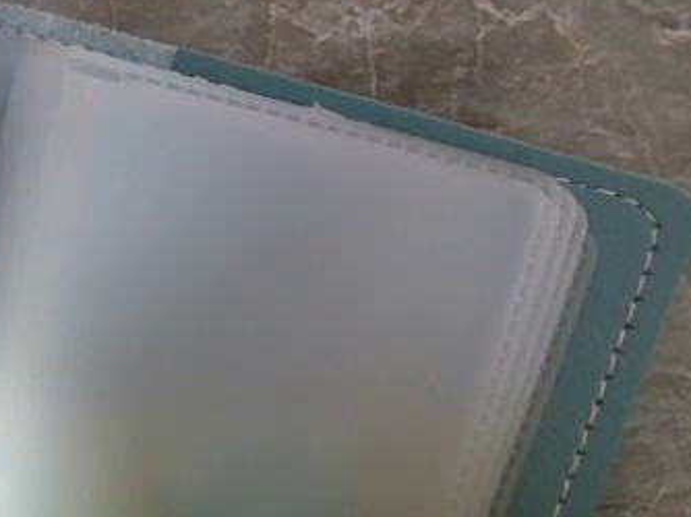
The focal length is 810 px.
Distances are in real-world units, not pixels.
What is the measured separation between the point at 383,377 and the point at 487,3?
4.2 cm

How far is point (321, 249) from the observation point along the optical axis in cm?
8.7

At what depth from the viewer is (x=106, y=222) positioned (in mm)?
86

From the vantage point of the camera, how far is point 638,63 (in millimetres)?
91

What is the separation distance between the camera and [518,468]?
0.09 m

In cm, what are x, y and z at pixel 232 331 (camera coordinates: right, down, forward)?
(-1.2, 0.8, 8.8)

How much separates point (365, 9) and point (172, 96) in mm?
24

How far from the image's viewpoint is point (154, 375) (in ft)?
0.29

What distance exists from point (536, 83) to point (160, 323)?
0.05 meters

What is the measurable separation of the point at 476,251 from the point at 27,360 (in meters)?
0.05

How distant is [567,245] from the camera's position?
0.295 feet

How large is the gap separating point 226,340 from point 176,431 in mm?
12

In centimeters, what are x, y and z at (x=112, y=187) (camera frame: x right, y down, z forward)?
(-2.5, -0.8, 8.5)

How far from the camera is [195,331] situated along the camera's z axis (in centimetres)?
8.8

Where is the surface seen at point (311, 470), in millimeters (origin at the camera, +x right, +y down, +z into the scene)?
(-4, 24, 92)

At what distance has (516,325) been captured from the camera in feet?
0.30

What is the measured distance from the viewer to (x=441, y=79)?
9.1cm
